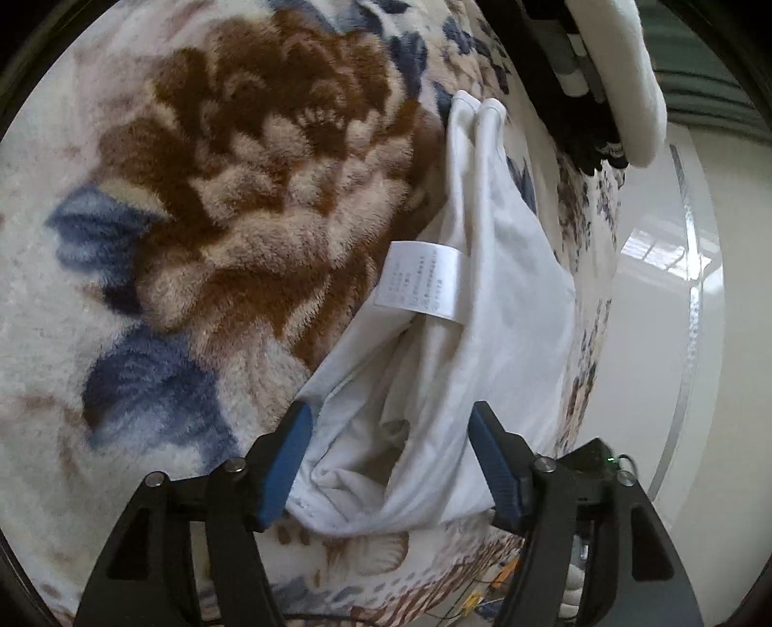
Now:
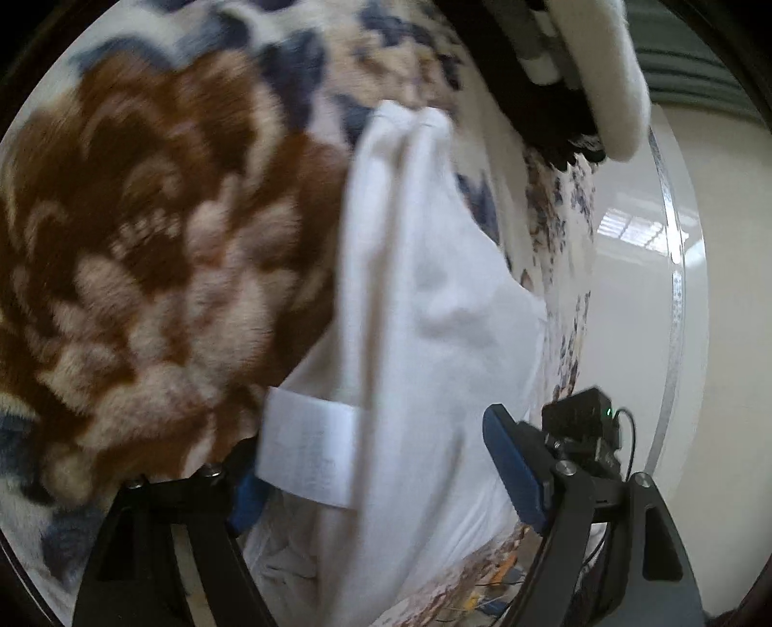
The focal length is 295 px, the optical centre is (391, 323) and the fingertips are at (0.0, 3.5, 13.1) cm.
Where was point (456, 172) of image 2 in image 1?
[506, 154]
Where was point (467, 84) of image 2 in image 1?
[513, 90]
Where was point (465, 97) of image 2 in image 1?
[512, 100]
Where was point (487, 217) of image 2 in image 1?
[527, 195]
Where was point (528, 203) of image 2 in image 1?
[559, 198]
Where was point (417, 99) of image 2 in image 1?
[480, 95]
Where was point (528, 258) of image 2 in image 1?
[558, 243]
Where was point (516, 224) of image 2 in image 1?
[549, 210]
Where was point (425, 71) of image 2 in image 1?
[484, 76]
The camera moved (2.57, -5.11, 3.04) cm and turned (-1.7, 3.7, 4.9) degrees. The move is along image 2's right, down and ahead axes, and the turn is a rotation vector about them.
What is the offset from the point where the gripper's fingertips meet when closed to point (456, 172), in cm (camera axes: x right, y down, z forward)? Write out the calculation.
Match in image 1: (506, 154)
Lens distortion: too large to triangulate
Estimated depth ≈ 16.2 cm
Right of the camera ≈ 4.0 cm
Down from the camera ≈ -9.3 cm
From the fingertips = (right, down, depth) - fingertips = (4.0, -9.3, 16.2) - (0.0, 3.5, 13.1) = (4.0, -12.8, 3.1) cm
Would closing now pinch that exact spot? no
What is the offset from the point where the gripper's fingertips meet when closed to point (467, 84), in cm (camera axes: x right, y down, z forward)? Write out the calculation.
Match in image 1: (513, 90)
Lens distortion: too large to triangulate
Estimated depth ≈ 16.6 cm
Right of the camera ≈ 5.8 cm
Down from the camera ≈ -18.4 cm
From the fingertips = (right, down, depth) - fingertips = (5.8, -18.4, 16.6) - (0.0, 3.5, 13.1) = (5.8, -21.9, 3.5) cm
Would closing now pinch that exact spot? no
